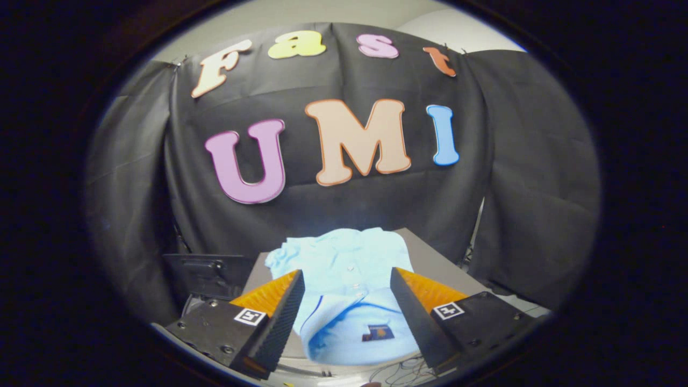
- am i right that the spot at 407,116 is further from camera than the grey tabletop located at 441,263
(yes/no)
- Yes
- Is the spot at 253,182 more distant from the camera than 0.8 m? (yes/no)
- No
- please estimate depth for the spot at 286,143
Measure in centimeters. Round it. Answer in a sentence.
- The spot at 286,143 sits 49 cm from the camera.
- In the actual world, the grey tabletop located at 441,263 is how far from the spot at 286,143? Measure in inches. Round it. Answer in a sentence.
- Going straight from the grey tabletop located at 441,263 to the spot at 286,143 covers 21 in.
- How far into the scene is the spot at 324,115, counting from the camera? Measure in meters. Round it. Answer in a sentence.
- From the lens, the spot at 324,115 is about 0.48 m away.
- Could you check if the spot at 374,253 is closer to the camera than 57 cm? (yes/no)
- Yes
